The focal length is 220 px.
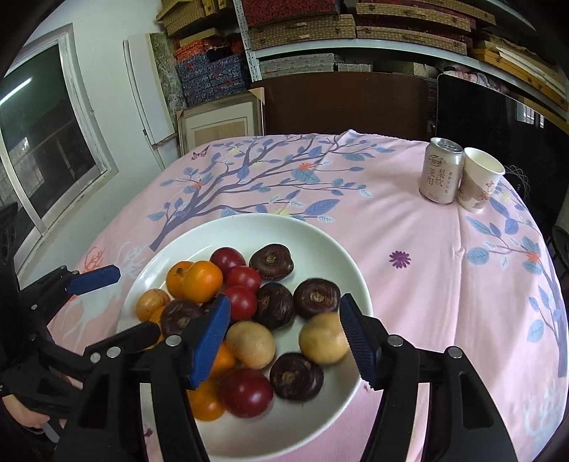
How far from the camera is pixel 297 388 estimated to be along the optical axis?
13.0 cm

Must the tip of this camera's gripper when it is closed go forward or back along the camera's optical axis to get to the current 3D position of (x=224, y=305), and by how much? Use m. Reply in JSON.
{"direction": "back", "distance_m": 0.018}

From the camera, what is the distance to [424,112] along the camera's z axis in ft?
2.365

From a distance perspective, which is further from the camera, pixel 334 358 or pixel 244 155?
pixel 244 155

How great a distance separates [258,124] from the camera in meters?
1.030

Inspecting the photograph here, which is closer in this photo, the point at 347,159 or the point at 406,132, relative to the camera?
the point at 347,159

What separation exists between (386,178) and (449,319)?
251 millimetres

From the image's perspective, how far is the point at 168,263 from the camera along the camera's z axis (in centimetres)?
24.3

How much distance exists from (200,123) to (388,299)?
54.70 inches

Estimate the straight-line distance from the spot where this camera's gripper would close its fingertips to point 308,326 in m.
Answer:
0.037

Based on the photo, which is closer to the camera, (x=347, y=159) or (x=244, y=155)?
(x=347, y=159)

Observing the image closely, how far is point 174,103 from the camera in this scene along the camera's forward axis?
1148 millimetres

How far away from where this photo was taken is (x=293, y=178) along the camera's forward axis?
373 mm

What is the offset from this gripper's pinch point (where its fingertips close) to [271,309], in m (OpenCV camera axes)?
(-0.013, 0.018, 0.043)

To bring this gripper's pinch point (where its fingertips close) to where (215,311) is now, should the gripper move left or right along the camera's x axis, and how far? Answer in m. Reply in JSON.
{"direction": "left", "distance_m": 0.036}

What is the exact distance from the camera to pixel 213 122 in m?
1.110

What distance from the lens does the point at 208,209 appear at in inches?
13.74

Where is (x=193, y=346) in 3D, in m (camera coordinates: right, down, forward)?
(-0.037, 0.041, 0.074)

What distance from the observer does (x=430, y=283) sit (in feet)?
0.632

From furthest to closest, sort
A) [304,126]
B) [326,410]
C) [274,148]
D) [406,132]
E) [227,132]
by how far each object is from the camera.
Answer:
[227,132]
[304,126]
[406,132]
[274,148]
[326,410]

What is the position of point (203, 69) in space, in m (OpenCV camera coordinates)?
(-0.531, -1.107, 1.004)

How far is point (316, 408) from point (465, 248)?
0.808ft

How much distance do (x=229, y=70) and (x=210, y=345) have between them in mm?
1427

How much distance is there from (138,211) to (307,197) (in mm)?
357

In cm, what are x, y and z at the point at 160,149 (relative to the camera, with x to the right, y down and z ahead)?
(-84.6, -63.0, 120.5)

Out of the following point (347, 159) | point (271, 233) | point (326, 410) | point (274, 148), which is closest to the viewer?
point (326, 410)

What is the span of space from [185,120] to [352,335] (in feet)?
5.007
